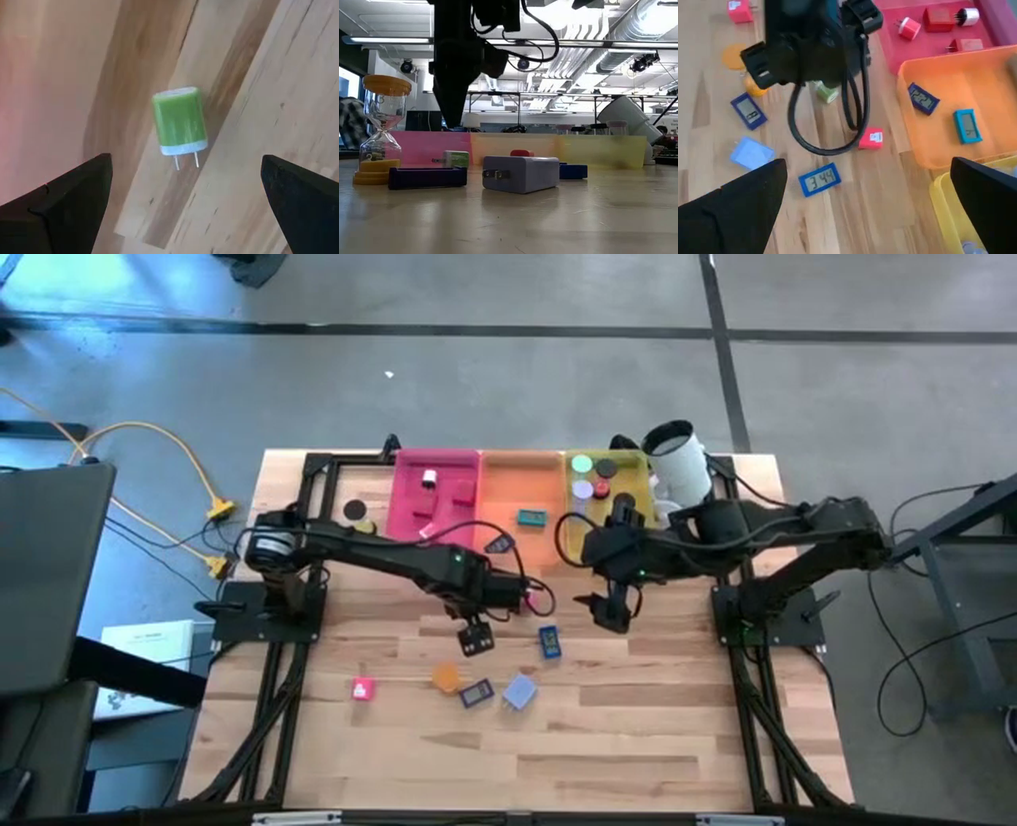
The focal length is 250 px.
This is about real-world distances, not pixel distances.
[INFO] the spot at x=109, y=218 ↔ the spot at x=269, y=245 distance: 129 mm.
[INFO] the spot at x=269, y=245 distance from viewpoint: 198 mm.
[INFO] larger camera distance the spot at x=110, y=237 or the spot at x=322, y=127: The spot at x=110, y=237.
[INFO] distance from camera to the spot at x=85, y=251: 81 mm.
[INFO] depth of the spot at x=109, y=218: 196 mm.
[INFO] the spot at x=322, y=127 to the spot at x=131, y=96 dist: 130 mm.
